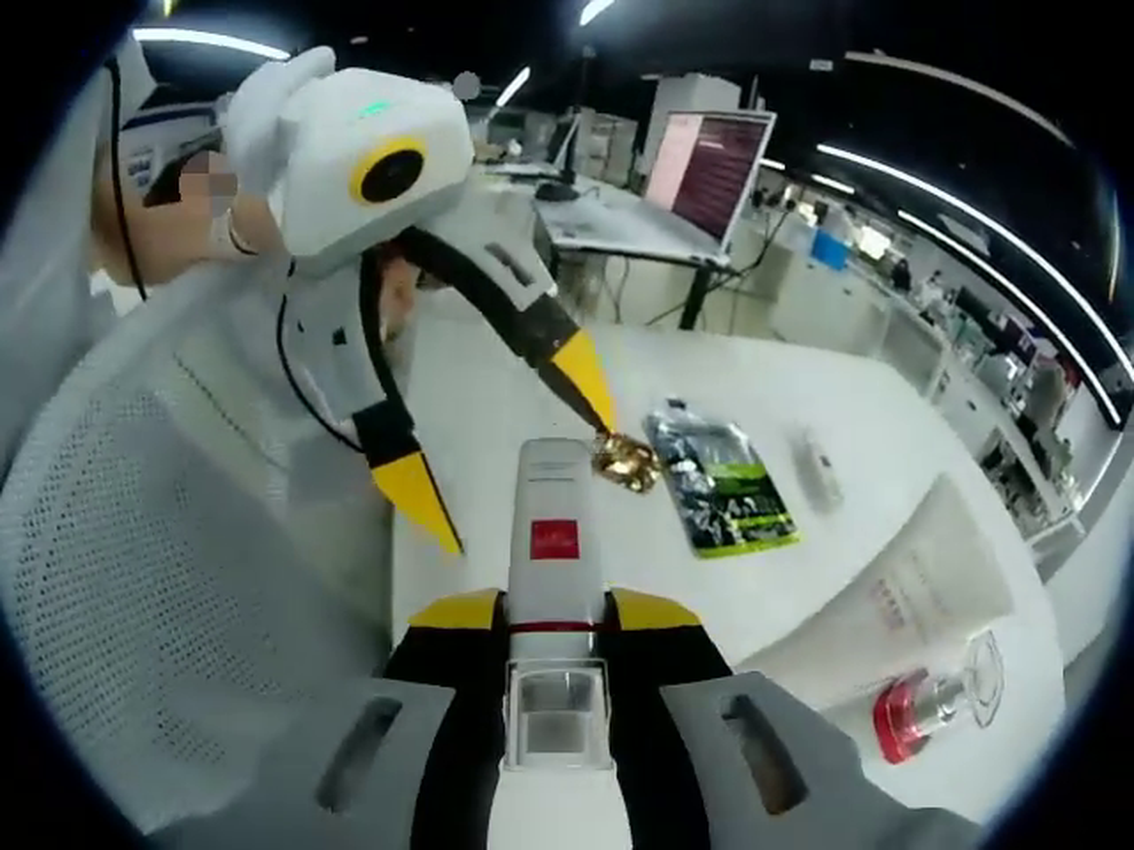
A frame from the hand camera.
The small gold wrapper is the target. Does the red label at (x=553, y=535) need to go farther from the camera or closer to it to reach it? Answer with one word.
Farther.
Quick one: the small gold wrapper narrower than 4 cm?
No.
